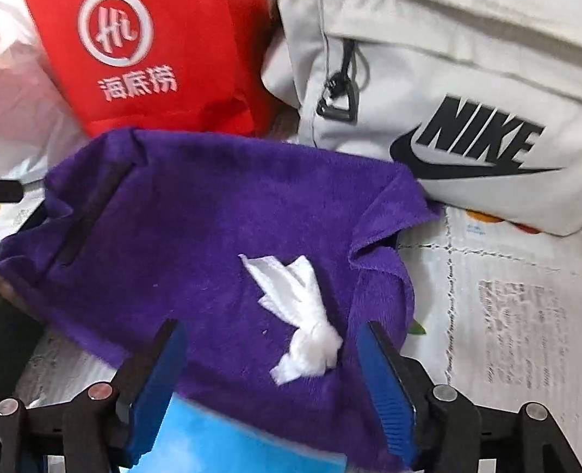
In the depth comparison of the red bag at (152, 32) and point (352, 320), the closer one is point (352, 320).
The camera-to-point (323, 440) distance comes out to 5 inches.
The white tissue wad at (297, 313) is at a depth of 8 inches.
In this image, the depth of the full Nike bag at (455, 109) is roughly 8 inches.
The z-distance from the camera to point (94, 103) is 12 inches.
